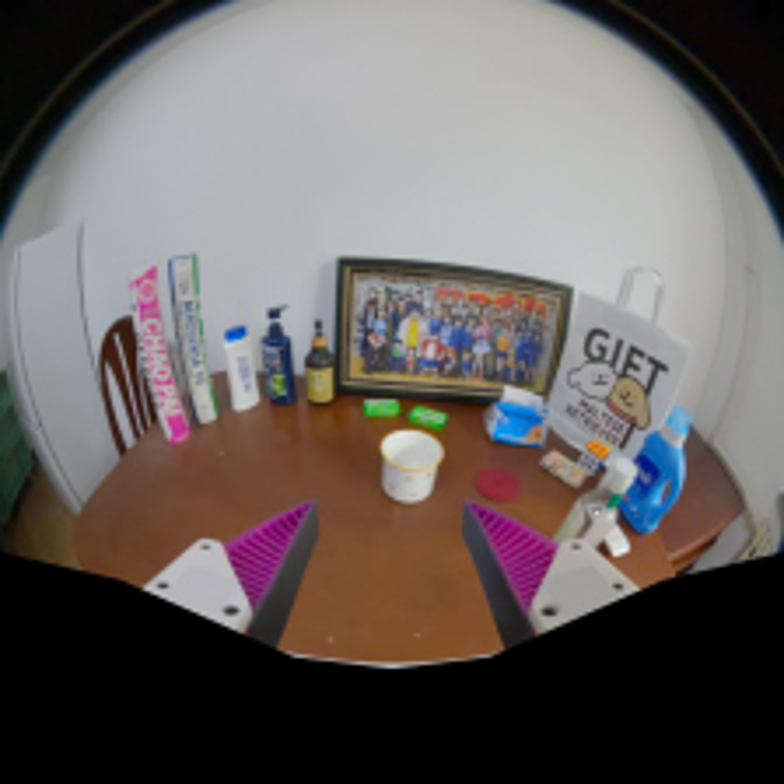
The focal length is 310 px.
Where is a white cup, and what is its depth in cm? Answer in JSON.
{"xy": [397, 481], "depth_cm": 46.4}
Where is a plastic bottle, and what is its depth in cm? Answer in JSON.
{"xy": [274, 348], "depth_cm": 64.1}
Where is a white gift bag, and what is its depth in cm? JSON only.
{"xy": [617, 376], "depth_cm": 52.0}
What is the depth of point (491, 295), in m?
0.703
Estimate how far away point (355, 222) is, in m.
0.671
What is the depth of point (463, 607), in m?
0.322
